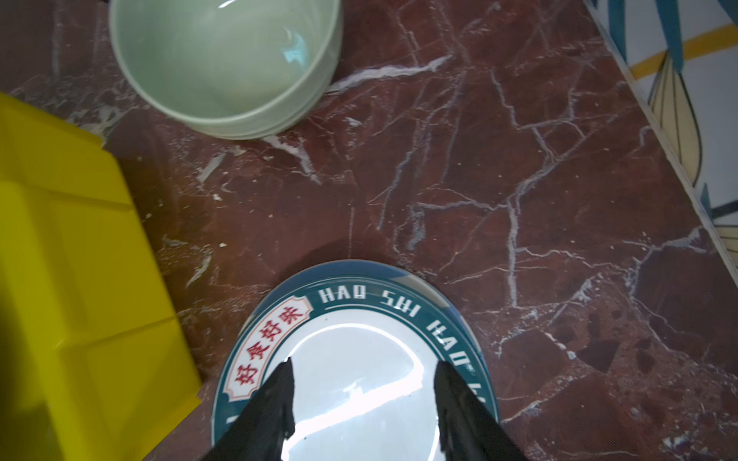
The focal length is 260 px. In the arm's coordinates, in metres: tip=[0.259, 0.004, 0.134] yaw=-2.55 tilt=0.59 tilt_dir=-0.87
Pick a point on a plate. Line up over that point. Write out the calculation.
Plate: pixel (365, 327)
Going straight down, the gripper lands at: (369, 314)
Gap right in the picture ≈ -0.003 m
Gap up in the picture ≈ -0.010 m
Picture right, in the arm's axes = (cos(yaw), sin(yaw)) = (cos(-2.55), sin(-2.55)) = (-0.830, -0.558)
Picture up, in the arm's axes = (-sin(yaw), cos(yaw)) = (0.558, -0.830)
Move = gap right × picture right + gap up × picture up = -0.003 × (-0.830, -0.558) + (-0.010) × (0.558, -0.830) = (-0.003, 0.010) m
Goal = tip + move = (0.259, 0.004) + (-0.003, 0.010) = (0.256, 0.014) m
Length of the move = √((-0.003)² + 0.010²) = 0.010 m
Lined up to begin with (within 0.02 m)? 0.010 < 0.02, so yes
